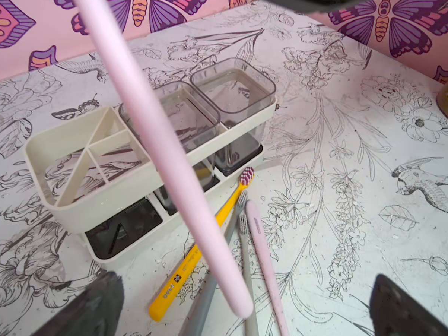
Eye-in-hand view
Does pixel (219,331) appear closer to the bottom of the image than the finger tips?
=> yes
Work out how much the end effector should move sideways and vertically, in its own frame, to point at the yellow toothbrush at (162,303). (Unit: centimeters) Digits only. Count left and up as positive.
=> (+7.5, -13.4)
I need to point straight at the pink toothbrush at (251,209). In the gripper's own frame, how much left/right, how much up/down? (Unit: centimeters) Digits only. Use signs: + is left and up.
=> (-0.7, -11.1)
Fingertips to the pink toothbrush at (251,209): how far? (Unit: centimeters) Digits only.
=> 20.4
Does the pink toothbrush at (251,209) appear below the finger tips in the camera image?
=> no
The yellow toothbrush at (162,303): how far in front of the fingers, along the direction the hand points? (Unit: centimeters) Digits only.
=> 8.0
